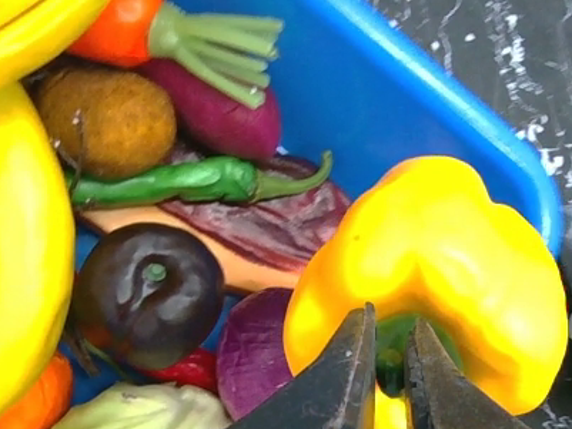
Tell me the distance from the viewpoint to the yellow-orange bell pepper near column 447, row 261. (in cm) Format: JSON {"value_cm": 13.5}
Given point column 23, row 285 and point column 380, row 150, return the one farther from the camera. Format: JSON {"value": "point column 380, row 150"}
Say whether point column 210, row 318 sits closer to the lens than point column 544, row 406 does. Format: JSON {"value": true}
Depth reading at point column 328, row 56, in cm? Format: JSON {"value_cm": 26.5}
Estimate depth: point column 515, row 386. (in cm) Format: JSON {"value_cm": 13.9}
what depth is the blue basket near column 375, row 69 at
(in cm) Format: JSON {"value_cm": 25.4}
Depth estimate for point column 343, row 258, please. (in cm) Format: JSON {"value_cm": 14.5}
